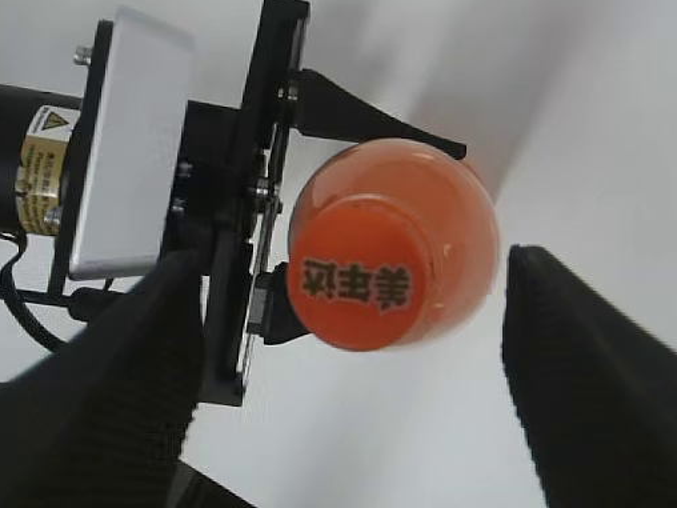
The distance from the fingertips to the label seen at (52, 127) is 16 centimetres.
Only counting the approach direction, the bottle is forward of the fingertip plane by 1 centimetre.
